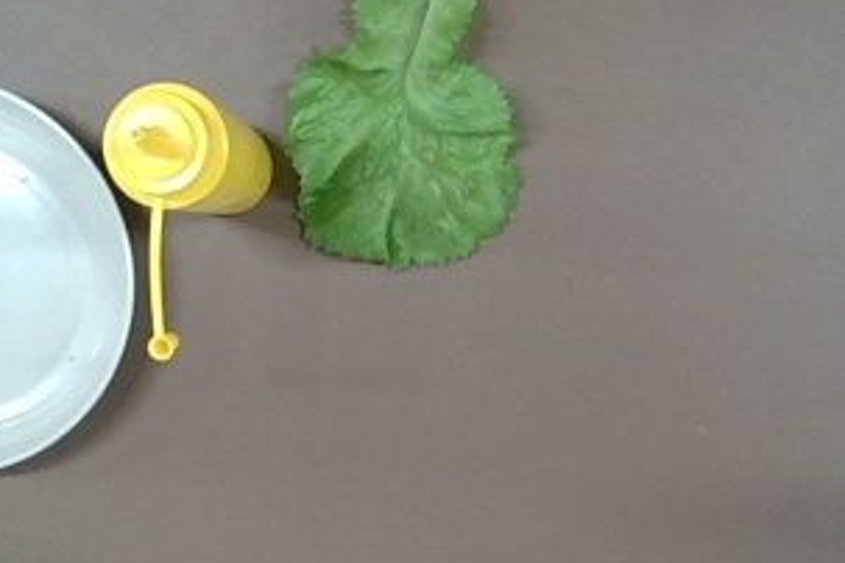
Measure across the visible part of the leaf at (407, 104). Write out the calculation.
True size ≈ 10.5 cm
Edges: (287, 127), (501, 87)
Size in pixels = sqrt((501 - 287)^2 + (127 - 87)^2) = 218 px
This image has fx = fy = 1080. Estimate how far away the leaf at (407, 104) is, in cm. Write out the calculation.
Depth = focal length * true size / size in pixels = 1080 * 10.5 / 218 = 52.0 cm
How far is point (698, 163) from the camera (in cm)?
54.9
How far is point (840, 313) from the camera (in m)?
0.557
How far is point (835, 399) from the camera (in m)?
0.562
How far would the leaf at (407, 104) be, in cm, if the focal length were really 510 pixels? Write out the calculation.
Depth = focal length * true size / size in pixels = 510 * 10.5 / 218 = 24.6 cm
